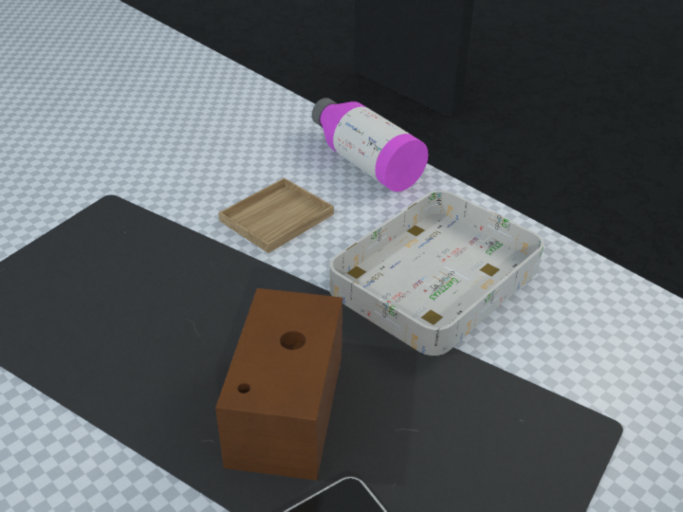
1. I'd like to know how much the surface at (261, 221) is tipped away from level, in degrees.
~0 deg
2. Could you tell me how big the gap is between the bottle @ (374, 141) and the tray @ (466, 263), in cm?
~4.7cm
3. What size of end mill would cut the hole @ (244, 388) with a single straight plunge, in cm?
~0.8cm
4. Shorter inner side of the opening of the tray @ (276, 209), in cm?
~6.5cm
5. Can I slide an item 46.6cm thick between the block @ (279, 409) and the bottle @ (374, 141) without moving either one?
no
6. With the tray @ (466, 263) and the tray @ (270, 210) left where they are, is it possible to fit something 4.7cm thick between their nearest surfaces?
yes
